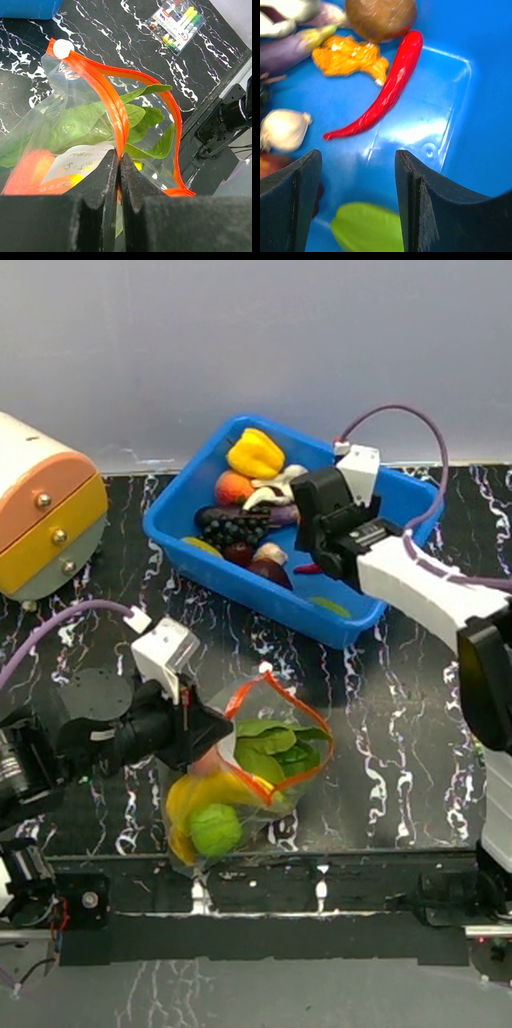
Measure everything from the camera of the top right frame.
How far should the hand move laterally to line up with the red chili located at (386,89)? A rough figure will do. -> Right 3 cm
If I'm looking through this camera, how far away is the green starfruit located at (368,228)? A rough figure will do. -> 22 cm
How much farther forward along the gripper's axis is the red chili located at (386,89) than the fingertips? A rough figure will do. -> 11 cm
